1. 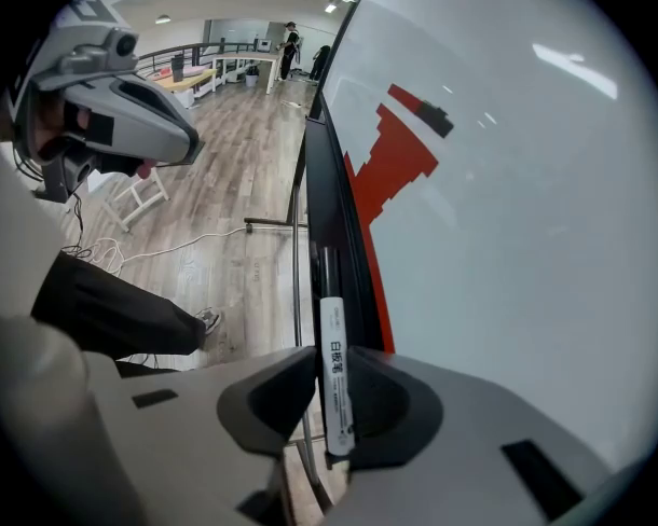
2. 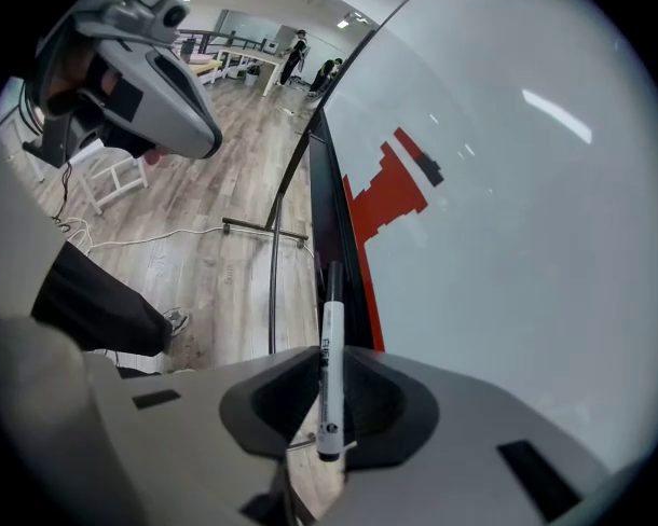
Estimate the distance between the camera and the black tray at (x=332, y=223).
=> about 7.1 inches
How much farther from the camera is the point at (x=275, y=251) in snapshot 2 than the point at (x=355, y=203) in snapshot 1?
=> 19.0 inches
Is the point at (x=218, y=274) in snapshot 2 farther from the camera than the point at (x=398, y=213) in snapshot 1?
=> yes
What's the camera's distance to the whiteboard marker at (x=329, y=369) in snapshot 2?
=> about 4.1 inches
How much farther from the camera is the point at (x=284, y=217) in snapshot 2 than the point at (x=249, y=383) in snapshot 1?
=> 46.2 inches
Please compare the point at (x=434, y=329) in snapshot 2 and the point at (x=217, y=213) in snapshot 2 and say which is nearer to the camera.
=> the point at (x=434, y=329) in snapshot 2
